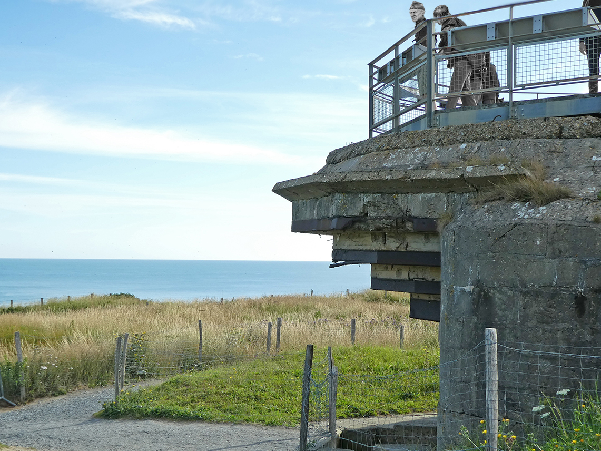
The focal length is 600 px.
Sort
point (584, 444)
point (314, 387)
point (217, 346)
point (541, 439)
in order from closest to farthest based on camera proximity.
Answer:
1. point (584, 444)
2. point (541, 439)
3. point (314, 387)
4. point (217, 346)

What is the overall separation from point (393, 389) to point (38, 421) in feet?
22.2

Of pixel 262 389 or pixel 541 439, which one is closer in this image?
pixel 541 439

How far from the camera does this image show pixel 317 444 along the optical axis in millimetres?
7869

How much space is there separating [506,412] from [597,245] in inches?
55.7

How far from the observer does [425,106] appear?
247 inches

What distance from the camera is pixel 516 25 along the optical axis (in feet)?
19.4

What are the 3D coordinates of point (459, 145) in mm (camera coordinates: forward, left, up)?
(5569, -1463, 736)

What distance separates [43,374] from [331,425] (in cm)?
908

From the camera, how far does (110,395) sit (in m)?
12.8

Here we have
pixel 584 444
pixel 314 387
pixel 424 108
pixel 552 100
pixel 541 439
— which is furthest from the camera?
pixel 314 387

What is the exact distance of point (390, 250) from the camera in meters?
6.07

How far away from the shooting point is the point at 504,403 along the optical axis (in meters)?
4.56

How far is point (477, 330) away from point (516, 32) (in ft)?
9.89

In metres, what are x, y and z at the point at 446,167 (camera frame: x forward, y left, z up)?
(5.35, -1.30, 0.51)

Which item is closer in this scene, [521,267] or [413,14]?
[521,267]

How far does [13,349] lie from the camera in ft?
50.7

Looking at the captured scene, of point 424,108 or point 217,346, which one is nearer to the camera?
point 424,108

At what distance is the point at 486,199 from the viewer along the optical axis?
5.08 metres

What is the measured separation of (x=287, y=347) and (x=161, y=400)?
18.5 feet

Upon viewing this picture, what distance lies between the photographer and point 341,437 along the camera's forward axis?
26.4 feet

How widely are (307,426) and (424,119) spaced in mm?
4496

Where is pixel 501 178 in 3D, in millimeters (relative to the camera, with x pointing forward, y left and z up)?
(4992, -1658, 382)
